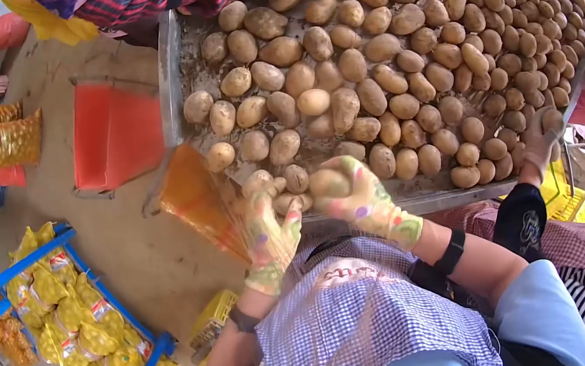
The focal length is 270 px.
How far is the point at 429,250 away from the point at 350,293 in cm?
14.3

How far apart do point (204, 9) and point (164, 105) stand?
0.197 m

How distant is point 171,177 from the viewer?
77.8cm

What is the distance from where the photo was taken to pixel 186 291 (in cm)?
148.9

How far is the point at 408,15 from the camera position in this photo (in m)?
0.376

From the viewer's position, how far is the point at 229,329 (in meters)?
0.337

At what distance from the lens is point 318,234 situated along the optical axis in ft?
1.960

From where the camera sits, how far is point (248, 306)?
342mm

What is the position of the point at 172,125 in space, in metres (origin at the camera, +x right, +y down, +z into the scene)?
(-0.224, -0.109, 0.462)

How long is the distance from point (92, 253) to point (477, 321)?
2036 mm

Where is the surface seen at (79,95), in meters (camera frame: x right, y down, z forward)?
(-0.625, -0.261, 0.581)

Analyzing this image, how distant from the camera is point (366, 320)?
0.688 feet

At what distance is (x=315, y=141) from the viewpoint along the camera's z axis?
501 millimetres

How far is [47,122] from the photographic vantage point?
4.313 feet

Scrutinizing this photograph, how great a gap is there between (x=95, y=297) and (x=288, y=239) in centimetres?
167.1

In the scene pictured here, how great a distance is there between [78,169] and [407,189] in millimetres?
888

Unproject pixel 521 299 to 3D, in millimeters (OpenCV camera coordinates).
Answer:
(230, 116, 179)
